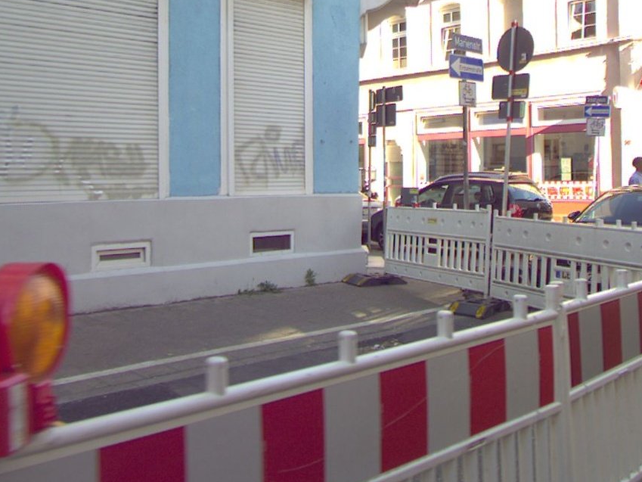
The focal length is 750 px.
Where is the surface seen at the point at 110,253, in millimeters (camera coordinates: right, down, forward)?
(-2310, 132, 8100)

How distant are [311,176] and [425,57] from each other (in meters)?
17.4

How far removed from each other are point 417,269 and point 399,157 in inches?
705

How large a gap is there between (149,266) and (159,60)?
2.26 metres

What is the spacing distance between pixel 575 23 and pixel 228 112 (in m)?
16.7

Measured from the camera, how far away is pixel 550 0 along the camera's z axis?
2280 cm

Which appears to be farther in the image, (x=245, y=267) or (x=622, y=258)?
(x=245, y=267)

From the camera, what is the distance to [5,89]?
7.16 meters

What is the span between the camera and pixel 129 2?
802 centimetres

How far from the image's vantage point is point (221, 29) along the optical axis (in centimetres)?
899

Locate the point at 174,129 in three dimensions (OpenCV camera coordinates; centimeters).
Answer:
(-172, -126, 859)

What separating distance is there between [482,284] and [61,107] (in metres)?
5.13

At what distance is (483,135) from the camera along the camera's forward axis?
30.0 metres

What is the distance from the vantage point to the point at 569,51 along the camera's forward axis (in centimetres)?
2252

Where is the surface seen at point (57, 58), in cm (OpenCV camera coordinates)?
(-275, -181, 750)

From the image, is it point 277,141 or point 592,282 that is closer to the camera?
point 592,282

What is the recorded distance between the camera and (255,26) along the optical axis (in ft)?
30.5

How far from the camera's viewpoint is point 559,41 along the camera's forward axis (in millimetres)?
22702

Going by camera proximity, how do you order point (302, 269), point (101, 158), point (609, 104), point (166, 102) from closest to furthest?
point (101, 158), point (166, 102), point (302, 269), point (609, 104)

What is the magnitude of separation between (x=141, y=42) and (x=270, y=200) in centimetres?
255

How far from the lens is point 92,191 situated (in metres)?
7.88

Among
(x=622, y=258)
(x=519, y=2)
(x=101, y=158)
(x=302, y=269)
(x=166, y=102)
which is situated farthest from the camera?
(x=519, y=2)

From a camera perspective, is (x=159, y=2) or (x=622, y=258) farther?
(x=159, y=2)
